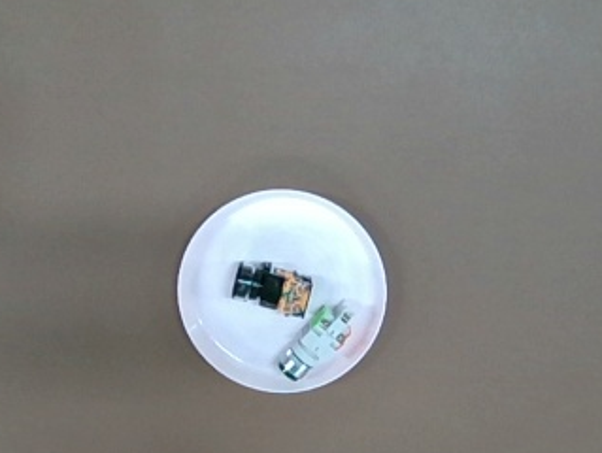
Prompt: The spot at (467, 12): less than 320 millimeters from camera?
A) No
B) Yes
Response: A)

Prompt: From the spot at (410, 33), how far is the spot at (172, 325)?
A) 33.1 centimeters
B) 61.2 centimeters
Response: A)

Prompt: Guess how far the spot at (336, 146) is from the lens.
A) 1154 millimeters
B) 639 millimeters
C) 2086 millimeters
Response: B)

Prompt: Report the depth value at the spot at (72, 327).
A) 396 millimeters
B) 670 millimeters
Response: B)

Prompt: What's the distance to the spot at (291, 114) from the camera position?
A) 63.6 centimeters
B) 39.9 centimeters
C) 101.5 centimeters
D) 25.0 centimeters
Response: A)

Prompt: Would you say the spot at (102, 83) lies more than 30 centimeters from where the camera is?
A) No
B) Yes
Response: B)

